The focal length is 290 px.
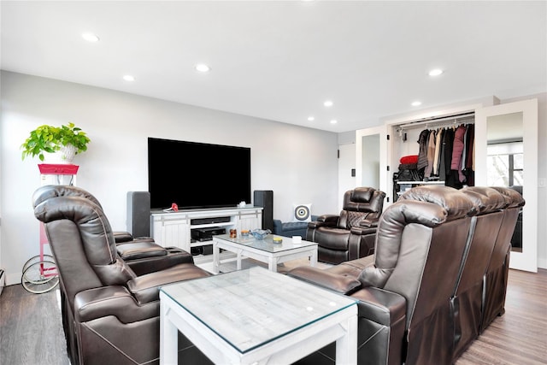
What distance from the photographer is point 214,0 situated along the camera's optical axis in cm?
211

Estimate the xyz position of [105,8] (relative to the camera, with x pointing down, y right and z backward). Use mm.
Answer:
(-1334, -1291, -2193)

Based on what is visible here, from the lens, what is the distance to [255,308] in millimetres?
1146

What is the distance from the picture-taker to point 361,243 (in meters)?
3.76

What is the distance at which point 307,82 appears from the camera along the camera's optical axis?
3.79m

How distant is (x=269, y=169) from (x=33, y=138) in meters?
3.79

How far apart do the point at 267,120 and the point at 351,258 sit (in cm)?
333

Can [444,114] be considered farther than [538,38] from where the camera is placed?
Yes

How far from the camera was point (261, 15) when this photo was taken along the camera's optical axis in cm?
230

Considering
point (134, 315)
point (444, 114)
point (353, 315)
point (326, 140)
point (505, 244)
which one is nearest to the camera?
point (353, 315)

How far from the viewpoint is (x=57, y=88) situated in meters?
3.68

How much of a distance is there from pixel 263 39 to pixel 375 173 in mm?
3882

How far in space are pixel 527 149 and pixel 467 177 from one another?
2.81 ft

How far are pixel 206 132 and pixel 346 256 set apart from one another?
3.10 meters

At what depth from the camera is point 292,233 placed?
5.29m

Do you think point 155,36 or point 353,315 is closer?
point 353,315

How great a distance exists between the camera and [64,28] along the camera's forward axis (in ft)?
8.07

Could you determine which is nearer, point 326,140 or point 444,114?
point 444,114

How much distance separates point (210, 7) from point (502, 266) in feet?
10.8

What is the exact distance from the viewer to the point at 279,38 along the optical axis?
264cm

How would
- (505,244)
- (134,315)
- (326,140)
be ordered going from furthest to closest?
(326,140), (505,244), (134,315)

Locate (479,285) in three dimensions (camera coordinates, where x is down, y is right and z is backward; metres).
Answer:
(0.76, 1.51, -2.10)

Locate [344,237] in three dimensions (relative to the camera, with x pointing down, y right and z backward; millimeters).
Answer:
(752, 969, -3920)
